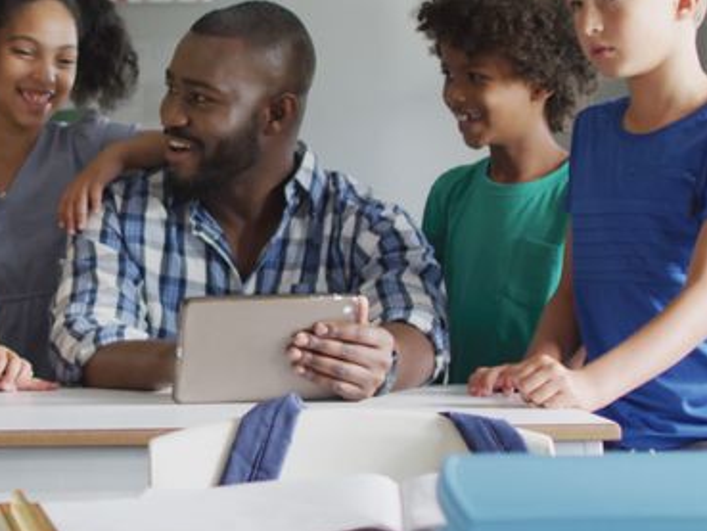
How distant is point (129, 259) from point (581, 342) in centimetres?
65

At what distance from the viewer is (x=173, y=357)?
8.15 ft

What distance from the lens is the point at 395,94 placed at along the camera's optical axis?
5169 mm

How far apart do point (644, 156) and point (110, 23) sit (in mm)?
1262

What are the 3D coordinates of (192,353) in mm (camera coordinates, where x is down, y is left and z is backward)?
(113, 205, -2325)

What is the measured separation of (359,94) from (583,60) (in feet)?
7.37

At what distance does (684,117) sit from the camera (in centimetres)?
235

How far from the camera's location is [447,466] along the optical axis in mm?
1337

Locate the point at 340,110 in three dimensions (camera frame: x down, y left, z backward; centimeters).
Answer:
(-44, 4, -515)

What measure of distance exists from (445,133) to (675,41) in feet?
9.37

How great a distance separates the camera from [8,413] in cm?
223

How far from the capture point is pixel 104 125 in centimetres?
299

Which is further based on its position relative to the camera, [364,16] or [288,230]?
[364,16]

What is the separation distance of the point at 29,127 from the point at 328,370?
801mm

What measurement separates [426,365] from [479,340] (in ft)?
0.81

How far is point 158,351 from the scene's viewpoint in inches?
98.5

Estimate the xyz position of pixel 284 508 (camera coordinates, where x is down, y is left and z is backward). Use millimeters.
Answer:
(203, 58, -1533)

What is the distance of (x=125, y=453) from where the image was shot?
2.14 metres

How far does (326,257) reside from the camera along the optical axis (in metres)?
2.70

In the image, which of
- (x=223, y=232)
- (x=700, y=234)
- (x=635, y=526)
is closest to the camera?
(x=635, y=526)

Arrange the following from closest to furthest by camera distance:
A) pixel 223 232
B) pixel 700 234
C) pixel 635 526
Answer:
pixel 635 526, pixel 700 234, pixel 223 232

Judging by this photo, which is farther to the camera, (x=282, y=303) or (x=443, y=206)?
(x=443, y=206)

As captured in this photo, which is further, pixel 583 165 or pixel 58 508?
pixel 583 165
